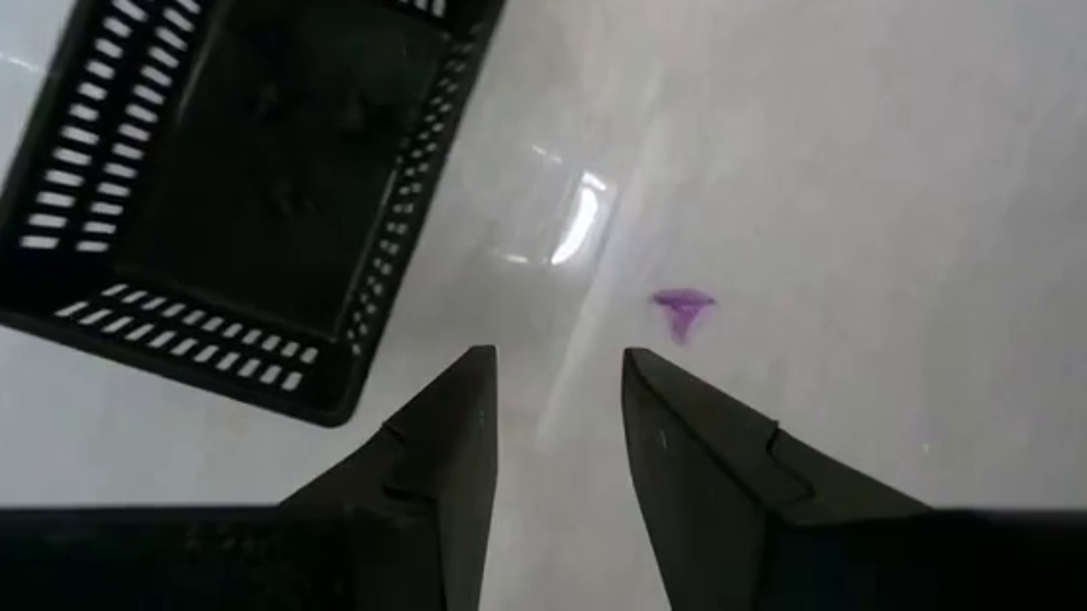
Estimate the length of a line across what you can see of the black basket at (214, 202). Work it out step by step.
Real span ~ 11.1 cm
Opposite edges: (56, 60), (429, 197)
Span in the image = sqrt((429 - 56)**2 + (197 - 60)**2) = 397 px
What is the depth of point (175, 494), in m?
0.237
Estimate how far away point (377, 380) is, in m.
0.246
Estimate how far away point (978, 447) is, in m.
0.283
